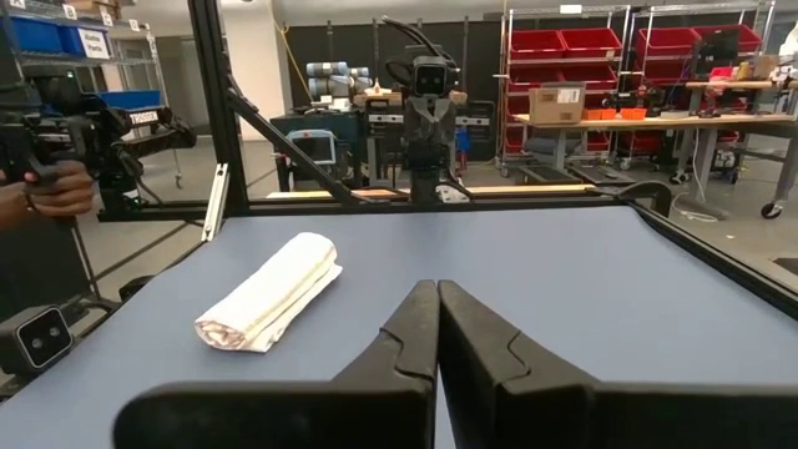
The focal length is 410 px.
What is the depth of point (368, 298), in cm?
47.9
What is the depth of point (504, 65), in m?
3.50
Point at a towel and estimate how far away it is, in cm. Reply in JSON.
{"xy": [242, 324], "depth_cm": 38.2}
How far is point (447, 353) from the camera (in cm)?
8.8
